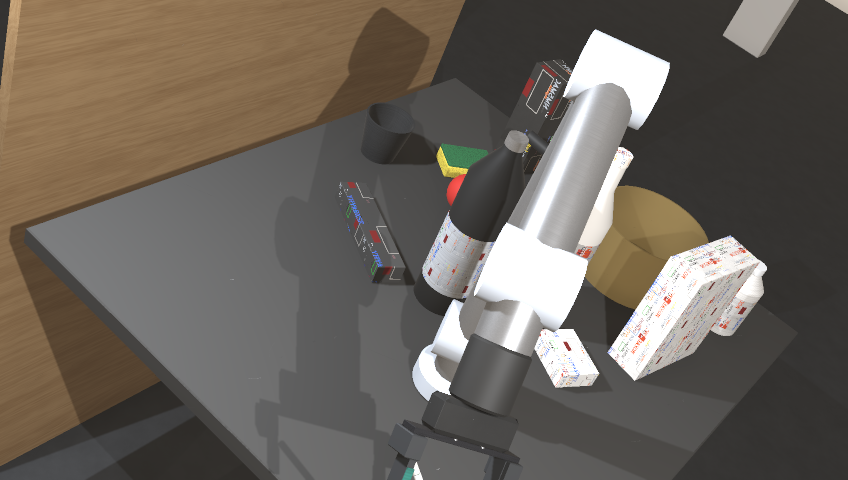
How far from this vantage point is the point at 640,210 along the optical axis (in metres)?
1.862

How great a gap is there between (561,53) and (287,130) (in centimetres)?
230.8

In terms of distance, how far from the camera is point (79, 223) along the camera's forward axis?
1.448 metres

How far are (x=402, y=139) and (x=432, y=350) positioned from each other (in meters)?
0.514

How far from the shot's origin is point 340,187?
1677mm

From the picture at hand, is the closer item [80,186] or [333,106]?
[80,186]

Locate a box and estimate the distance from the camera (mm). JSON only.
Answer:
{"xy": [682, 306], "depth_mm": 1516}

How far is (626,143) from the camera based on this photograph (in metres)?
3.616

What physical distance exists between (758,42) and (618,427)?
11.647 feet

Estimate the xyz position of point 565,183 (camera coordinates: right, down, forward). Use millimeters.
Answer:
(138, -55, 1008)

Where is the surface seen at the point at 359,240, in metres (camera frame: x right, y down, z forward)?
(-0.100, 0.001, 1.609)

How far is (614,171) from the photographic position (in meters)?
1.512

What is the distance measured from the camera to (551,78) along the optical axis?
6.030ft

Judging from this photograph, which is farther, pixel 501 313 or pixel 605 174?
pixel 605 174

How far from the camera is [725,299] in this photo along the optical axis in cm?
161.4

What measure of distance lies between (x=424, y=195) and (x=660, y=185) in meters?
1.863

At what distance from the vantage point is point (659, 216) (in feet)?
6.095

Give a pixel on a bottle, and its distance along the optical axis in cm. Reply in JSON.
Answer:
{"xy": [472, 225], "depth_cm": 146.2}

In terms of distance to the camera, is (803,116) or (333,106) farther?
(803,116)
